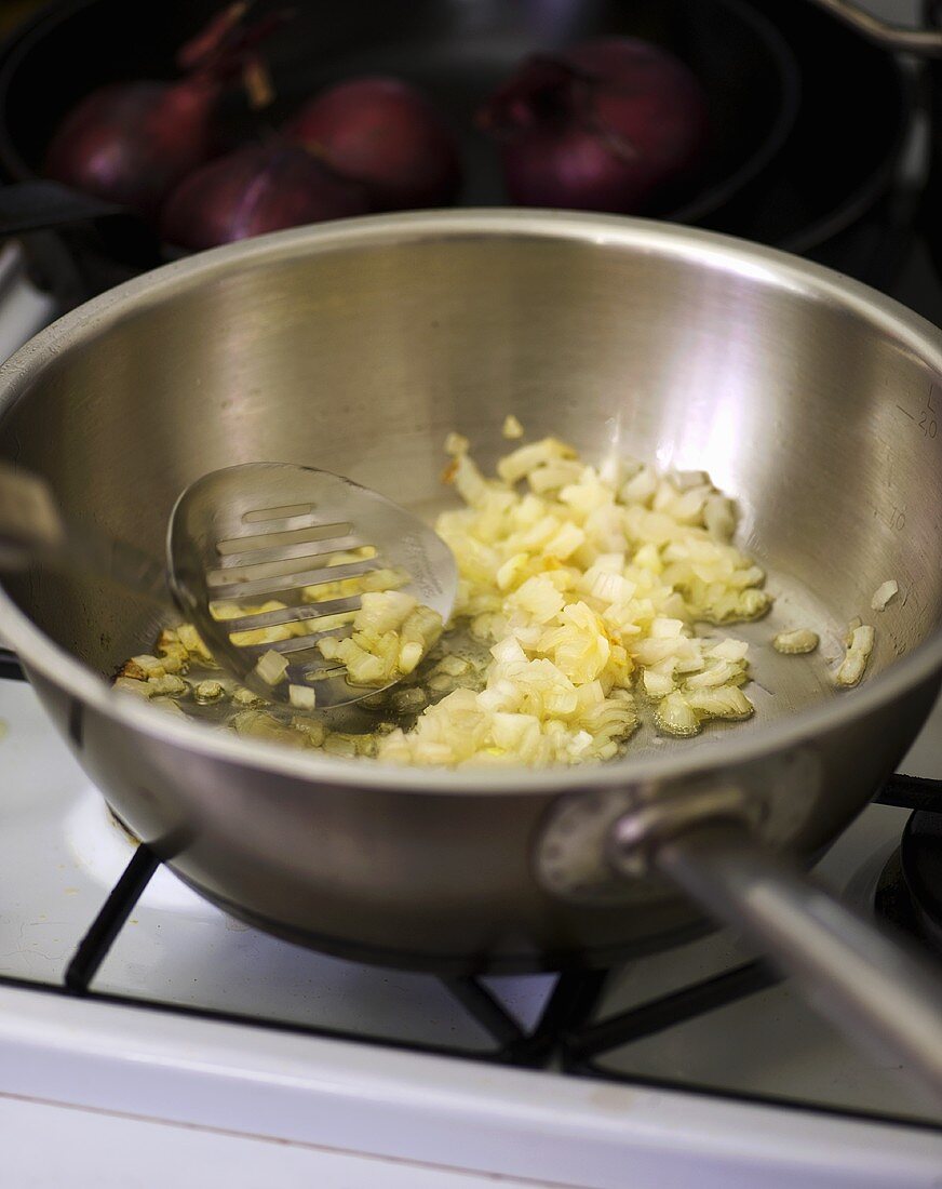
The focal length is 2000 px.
> What would you say the width of the red onion at <597, 127> is? Round it.
It's about 0.07 metres across.
> Where along the depth axis is the red onion at <597, 127>, counting from the camera? Round it.
I'd estimate 0.66 metres.
> Can you tell how far the diced onion piece at <533, 458> is from the camera? Round it.
About 0.59 metres.
